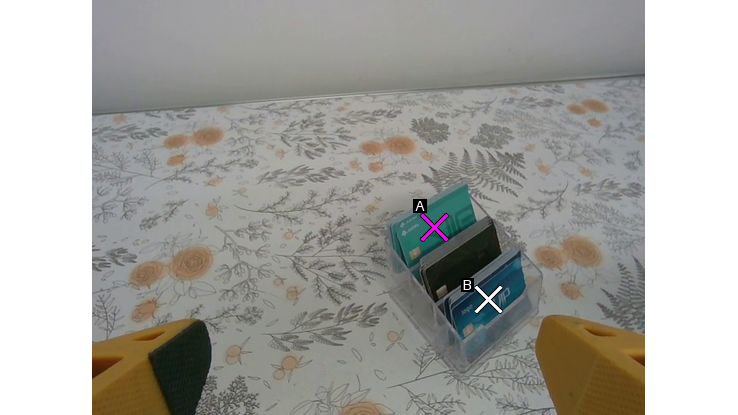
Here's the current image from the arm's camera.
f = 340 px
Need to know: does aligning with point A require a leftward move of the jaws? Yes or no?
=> no
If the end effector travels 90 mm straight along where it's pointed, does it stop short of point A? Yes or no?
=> yes
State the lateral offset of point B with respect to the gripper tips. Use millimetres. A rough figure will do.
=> right 99 mm
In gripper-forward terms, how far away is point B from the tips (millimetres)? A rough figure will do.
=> 154 mm
